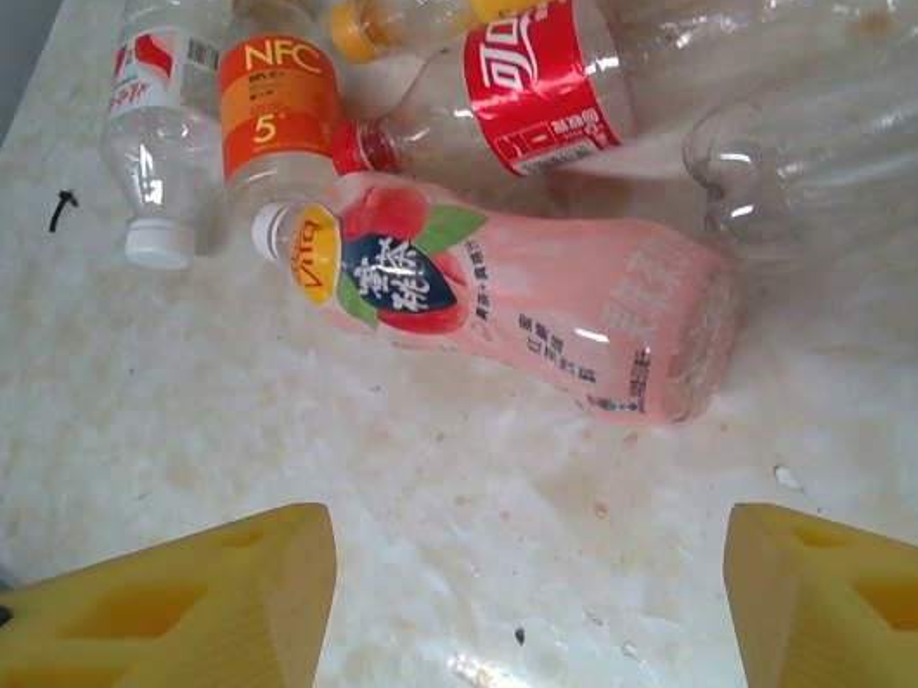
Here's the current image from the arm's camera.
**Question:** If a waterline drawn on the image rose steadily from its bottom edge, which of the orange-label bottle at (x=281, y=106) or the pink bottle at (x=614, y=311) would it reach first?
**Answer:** The pink bottle.

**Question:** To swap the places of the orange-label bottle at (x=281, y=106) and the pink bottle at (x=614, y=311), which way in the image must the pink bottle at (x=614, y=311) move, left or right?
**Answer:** Left.

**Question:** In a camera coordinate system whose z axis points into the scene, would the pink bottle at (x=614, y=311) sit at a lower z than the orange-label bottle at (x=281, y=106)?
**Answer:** Yes.

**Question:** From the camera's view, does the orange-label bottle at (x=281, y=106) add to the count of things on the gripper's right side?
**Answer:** No.

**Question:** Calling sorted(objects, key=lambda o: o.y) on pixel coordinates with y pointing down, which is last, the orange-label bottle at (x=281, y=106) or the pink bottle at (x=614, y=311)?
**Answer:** The pink bottle.

